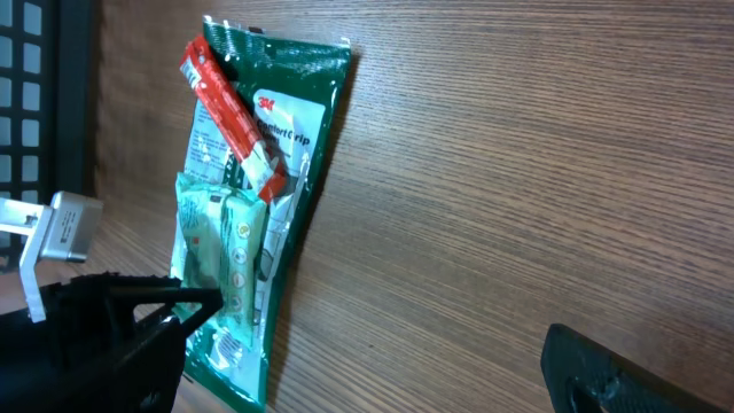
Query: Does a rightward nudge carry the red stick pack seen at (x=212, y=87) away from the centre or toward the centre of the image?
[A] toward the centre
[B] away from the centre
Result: A
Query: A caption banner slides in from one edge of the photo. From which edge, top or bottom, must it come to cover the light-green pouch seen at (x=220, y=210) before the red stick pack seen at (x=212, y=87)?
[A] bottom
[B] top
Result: A
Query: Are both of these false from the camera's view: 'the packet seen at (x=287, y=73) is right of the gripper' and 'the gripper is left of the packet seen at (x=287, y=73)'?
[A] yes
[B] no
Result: A
